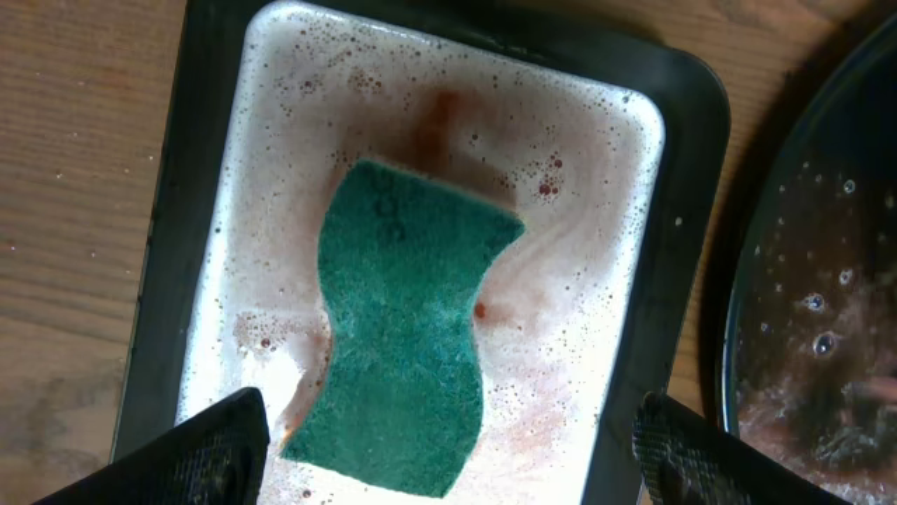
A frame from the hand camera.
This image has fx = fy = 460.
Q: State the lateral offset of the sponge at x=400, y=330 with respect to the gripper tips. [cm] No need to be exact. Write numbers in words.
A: Left: two centimetres
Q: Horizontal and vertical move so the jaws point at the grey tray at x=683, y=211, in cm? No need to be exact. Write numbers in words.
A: Right: ten centimetres, up: zero centimetres
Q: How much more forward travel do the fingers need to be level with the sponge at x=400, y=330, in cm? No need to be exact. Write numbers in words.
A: Seven centimetres
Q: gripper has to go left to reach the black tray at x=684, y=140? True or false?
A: False
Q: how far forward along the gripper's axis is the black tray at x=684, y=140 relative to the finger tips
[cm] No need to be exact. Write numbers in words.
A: Thirteen centimetres
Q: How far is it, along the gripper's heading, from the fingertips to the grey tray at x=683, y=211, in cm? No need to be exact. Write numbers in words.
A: Twelve centimetres
